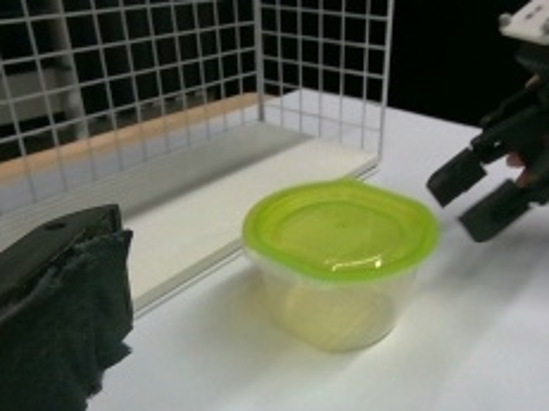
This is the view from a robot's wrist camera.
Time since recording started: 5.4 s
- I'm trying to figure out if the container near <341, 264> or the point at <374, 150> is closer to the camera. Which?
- the container near <341, 264>
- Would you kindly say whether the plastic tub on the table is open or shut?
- Shut, with its lid on
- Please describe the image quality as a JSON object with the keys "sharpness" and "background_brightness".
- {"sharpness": "slightly soft", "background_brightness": "dark"}
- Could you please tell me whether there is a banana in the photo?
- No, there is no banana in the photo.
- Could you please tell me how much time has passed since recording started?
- 5.4 seconds
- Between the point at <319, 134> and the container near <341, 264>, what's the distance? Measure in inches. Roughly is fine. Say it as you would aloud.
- thirteen inches
